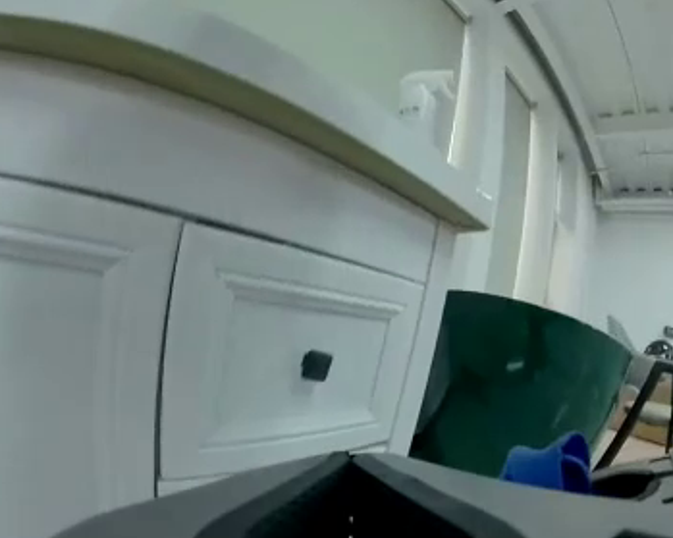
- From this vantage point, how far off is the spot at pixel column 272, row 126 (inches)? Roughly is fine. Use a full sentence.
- The camera sees the spot at pixel column 272, row 126 at a depth of 11 inches.
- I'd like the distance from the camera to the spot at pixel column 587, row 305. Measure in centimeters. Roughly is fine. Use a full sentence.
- The camera is separated from the spot at pixel column 587, row 305 by 292 centimeters.
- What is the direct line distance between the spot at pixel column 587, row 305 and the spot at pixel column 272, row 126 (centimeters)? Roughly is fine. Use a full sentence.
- The distance from the spot at pixel column 587, row 305 to the spot at pixel column 272, row 126 is 419 centimeters.
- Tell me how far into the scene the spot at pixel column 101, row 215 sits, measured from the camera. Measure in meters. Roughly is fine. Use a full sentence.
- Relative to the camera, the spot at pixel column 101, row 215 sits at a depth of 0.18 meters.
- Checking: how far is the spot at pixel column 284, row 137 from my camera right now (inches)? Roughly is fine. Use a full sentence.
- The distance from the camera to the spot at pixel column 284, row 137 is 11 inches.
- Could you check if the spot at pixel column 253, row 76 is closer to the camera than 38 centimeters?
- Yep
